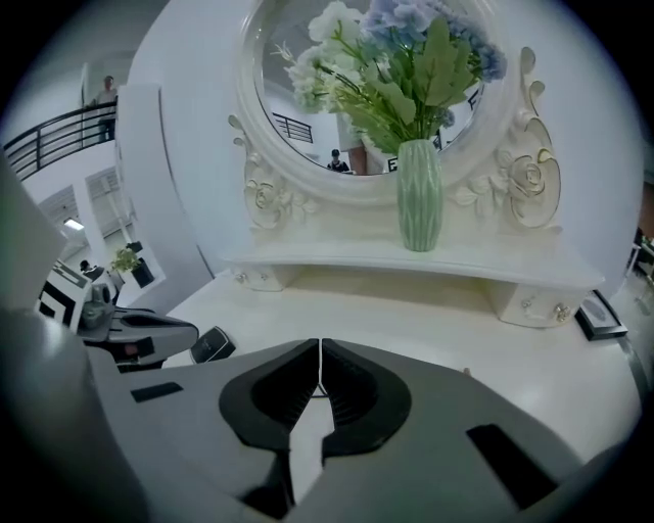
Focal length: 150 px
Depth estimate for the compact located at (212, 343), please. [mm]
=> 189 millimetres.
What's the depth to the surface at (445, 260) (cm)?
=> 15.0 centimetres.
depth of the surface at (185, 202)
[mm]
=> 619 millimetres.
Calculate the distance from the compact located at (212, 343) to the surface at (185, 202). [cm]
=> 83.3 centimetres.
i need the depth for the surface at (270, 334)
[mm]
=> 222 millimetres.
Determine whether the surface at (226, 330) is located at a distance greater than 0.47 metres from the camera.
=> No.
